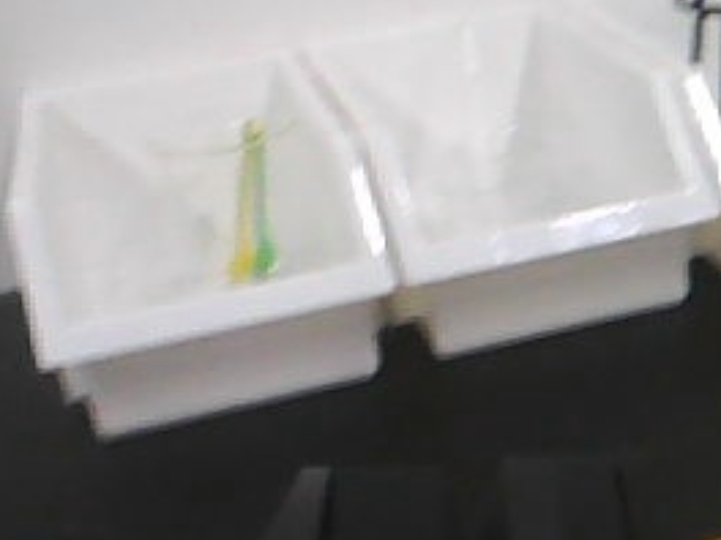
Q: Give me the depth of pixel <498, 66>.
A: Around 80.3 cm.
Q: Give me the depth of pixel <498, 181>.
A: Around 80.5 cm.
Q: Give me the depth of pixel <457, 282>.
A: Around 62.0 cm.
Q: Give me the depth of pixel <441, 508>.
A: Around 10.9 cm.
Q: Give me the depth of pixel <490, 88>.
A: Around 80.6 cm.
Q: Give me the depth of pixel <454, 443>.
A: Around 57.5 cm.
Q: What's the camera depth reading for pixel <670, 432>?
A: Roughly 55.8 cm from the viewpoint.
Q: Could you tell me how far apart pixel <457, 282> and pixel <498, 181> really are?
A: Best guess: 19.8 cm.
